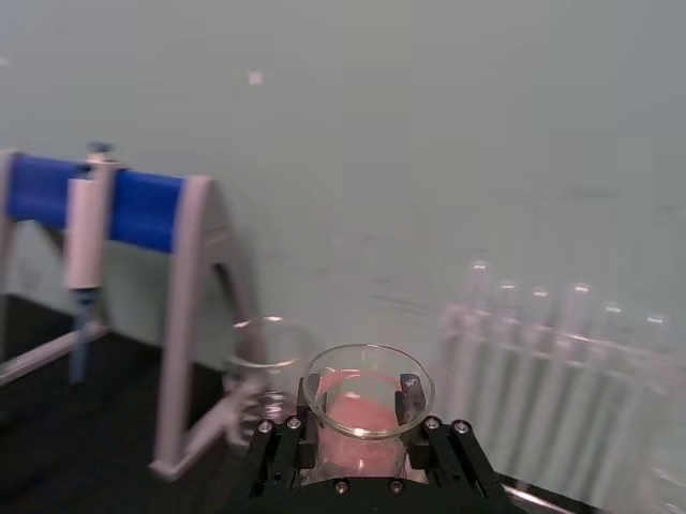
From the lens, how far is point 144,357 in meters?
0.577

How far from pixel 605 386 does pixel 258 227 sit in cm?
35.9

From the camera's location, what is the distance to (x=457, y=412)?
1.369ft

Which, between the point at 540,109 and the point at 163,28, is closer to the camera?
the point at 540,109

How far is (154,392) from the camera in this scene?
50.7 cm

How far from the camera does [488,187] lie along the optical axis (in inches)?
13.65

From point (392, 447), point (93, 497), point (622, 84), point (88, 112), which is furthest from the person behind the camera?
point (88, 112)

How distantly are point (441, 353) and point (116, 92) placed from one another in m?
0.474

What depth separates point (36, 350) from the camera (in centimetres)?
55.1

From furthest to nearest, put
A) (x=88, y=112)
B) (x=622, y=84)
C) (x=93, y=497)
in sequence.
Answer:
(x=88, y=112) → (x=93, y=497) → (x=622, y=84)

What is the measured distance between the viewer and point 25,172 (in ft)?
1.496

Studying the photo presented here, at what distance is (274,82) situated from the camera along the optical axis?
0.403 metres

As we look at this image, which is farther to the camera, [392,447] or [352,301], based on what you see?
[352,301]

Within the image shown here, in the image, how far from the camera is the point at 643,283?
31.8cm

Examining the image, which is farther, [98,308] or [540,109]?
[98,308]

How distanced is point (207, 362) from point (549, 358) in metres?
0.416

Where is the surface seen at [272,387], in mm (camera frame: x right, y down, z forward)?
(-63, 120, 391)

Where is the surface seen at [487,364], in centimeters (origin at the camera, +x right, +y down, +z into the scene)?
(13.7, 10.0, 39.2)

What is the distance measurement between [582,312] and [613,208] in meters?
0.086

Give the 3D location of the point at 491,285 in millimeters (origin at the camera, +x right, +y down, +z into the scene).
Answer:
(132, 25, 369)

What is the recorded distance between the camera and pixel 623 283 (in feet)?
1.064

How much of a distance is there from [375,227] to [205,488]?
0.949 ft
